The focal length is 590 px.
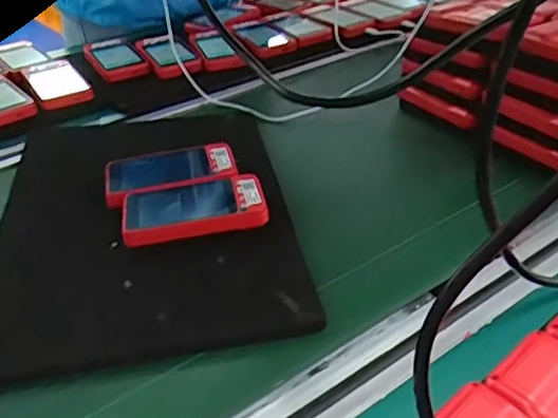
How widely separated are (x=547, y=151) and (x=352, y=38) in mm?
428

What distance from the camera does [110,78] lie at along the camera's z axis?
79.6cm

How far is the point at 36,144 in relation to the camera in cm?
64.4

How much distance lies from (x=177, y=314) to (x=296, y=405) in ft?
0.368

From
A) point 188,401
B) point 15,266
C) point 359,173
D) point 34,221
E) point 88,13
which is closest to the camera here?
point 188,401

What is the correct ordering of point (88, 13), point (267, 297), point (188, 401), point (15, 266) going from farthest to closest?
1. point (88, 13)
2. point (15, 266)
3. point (267, 297)
4. point (188, 401)

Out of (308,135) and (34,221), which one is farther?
(308,135)

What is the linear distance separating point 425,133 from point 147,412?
0.448 meters

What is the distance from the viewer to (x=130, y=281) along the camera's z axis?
17.84 inches

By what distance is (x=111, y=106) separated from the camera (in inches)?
29.09

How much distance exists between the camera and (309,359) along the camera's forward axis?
1.316 feet

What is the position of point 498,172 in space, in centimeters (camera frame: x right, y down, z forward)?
(23.0, -3.8, 62.0)

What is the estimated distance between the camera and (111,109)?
2.420 ft

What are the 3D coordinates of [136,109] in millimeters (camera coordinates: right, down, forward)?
(-186, -131, 777)

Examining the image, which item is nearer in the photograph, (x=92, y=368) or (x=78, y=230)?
(x=92, y=368)

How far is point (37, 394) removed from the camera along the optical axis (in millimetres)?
386

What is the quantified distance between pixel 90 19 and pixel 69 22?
0.257 ft

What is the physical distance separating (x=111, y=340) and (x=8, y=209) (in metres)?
0.209

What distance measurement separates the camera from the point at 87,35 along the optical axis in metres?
1.056

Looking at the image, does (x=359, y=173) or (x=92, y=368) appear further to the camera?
(x=359, y=173)

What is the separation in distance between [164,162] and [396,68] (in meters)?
0.324

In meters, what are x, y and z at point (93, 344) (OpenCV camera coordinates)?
(-0.128, 0.094, 0.410)

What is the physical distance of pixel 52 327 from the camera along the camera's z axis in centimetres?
42.3
